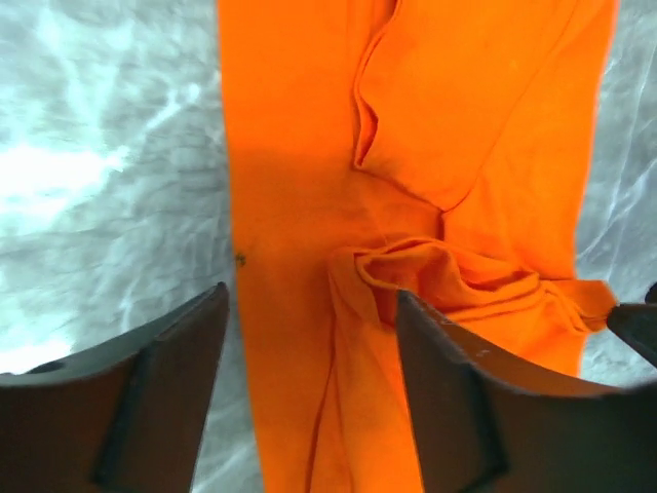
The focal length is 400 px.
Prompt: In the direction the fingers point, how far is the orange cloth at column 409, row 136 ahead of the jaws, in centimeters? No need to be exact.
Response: Roughly 8 centimeters ahead of the tips.

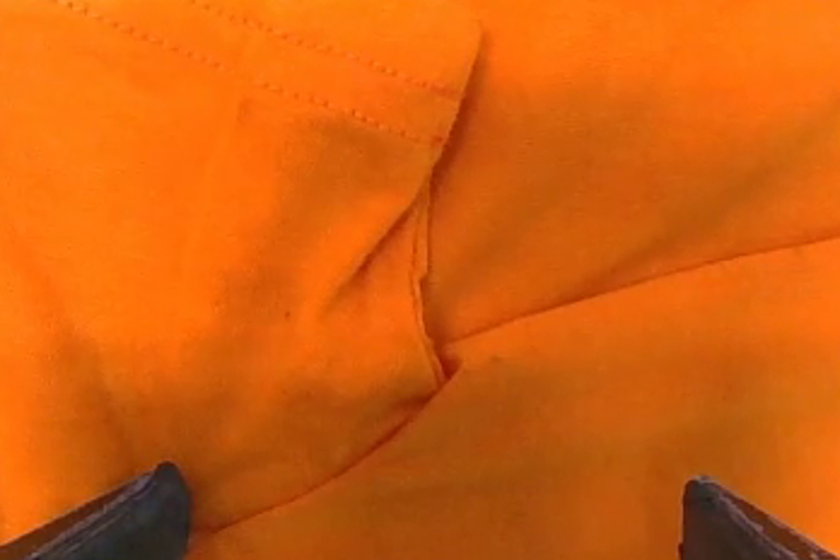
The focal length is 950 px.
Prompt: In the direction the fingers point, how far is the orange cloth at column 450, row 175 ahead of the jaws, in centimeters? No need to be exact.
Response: Roughly 4 centimeters ahead of the tips.

